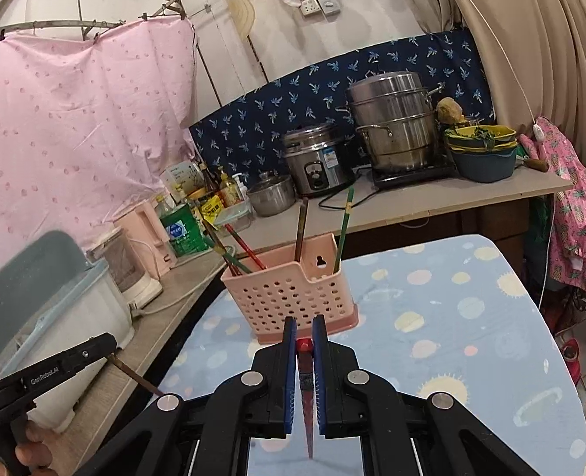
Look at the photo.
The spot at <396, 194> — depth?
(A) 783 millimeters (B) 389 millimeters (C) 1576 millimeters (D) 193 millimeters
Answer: (A) 783 millimeters
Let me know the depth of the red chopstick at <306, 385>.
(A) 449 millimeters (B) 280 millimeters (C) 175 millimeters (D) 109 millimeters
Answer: (D) 109 millimeters
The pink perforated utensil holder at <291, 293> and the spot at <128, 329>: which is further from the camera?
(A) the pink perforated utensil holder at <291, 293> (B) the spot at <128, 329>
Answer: (B) the spot at <128, 329>
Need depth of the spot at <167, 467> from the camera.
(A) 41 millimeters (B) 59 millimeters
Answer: (A) 41 millimeters
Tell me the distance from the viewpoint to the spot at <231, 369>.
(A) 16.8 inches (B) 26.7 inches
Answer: (A) 16.8 inches
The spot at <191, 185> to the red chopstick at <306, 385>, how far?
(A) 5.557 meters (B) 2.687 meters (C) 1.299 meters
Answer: (C) 1.299 meters
